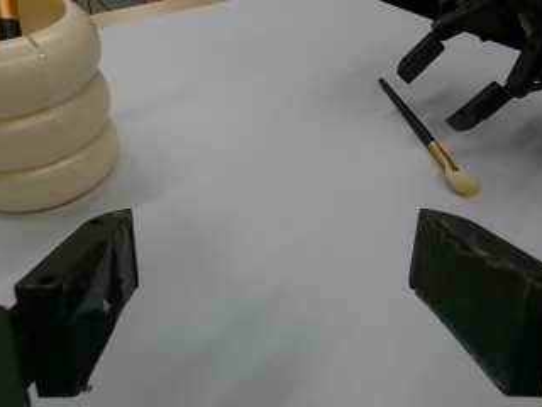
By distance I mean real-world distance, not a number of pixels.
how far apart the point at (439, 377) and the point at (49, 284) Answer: About 18.4 centimeters.
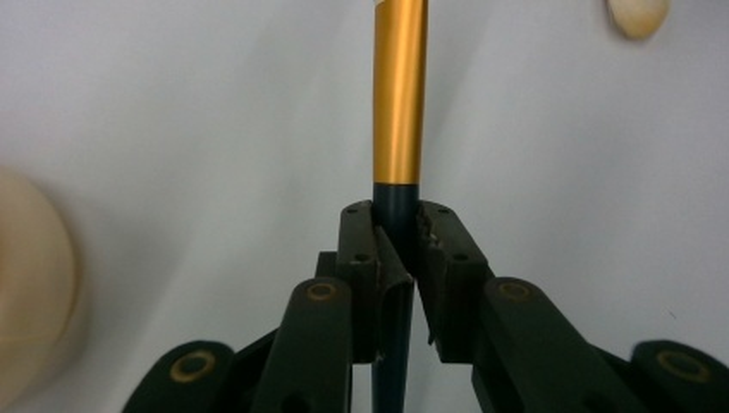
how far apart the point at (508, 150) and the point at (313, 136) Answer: About 8.0 centimeters.
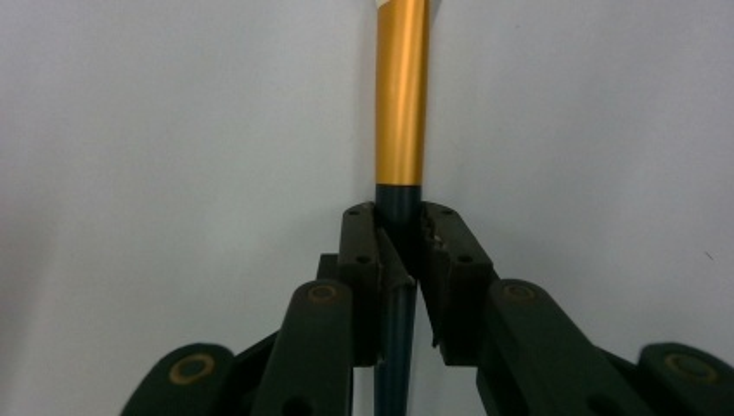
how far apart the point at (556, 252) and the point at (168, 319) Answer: About 11.8 centimeters.
